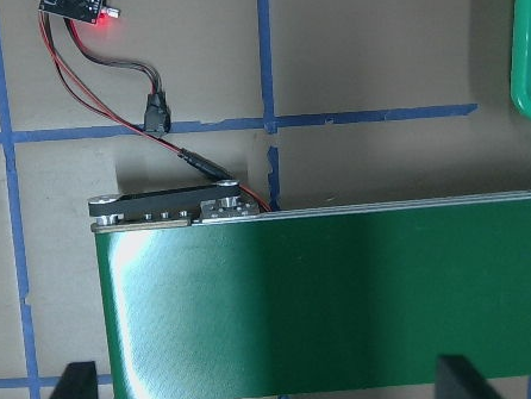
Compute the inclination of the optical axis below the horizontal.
79 deg

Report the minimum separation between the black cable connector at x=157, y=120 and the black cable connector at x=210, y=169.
2.1 cm

